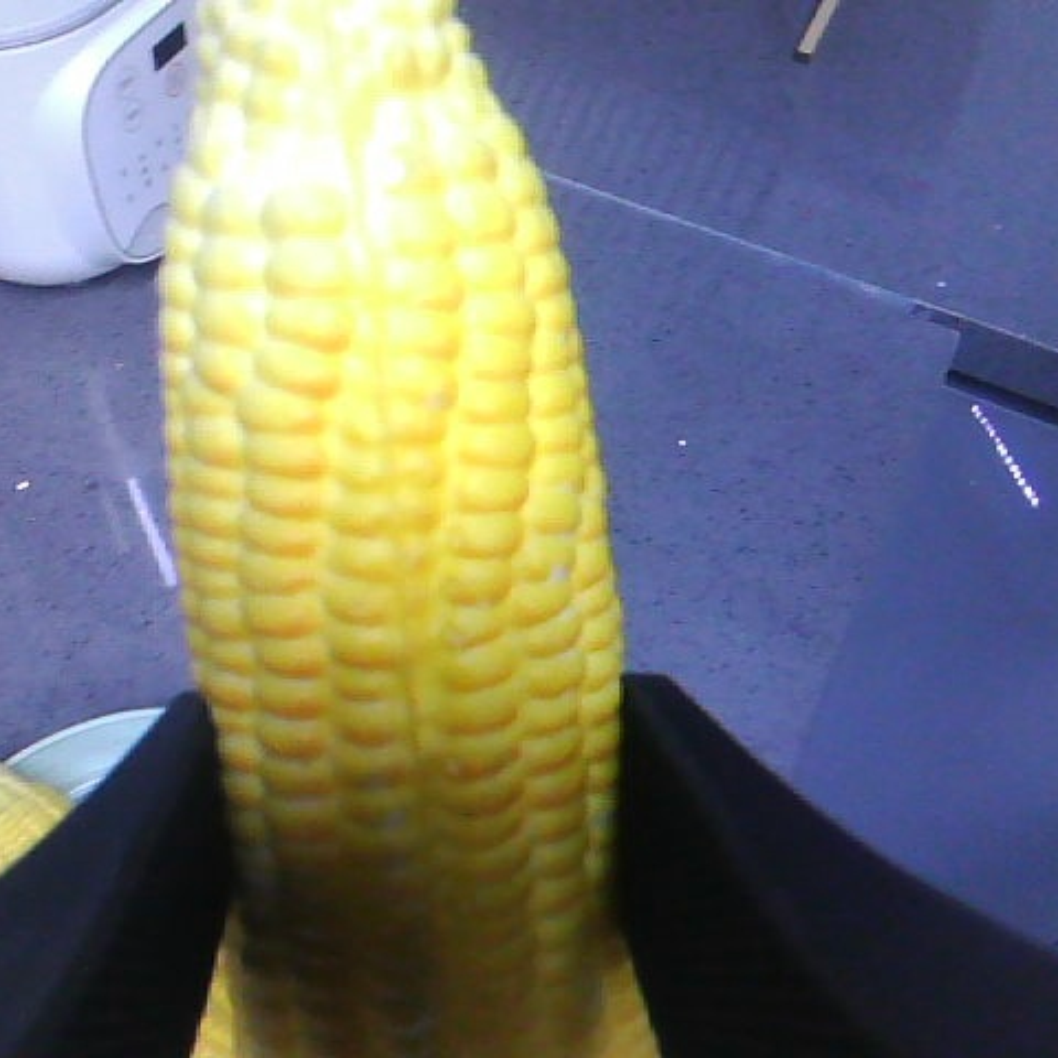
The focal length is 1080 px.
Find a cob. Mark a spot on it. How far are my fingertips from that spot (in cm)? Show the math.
Where the fingertips would meet: pixel (422, 752), depth ≈ 12.0 cm
Cob: pixel (389, 494), depth ≈ 8.8 cm
Ahead = object depth − fingertip depth = 8.8 − 12.0 = -3.2 cm
Right of the fingertips ≈ -0.3 cm
Down from the fingertips ≈ -2.9 cm
Straight-line distance = √(ahead² + right² + down²) = √((-3.2)² + (-0.3)² + (-2.9)²) = 4.3 cm
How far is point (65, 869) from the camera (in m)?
0.082
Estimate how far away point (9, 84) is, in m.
0.509
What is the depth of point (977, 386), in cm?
59.1
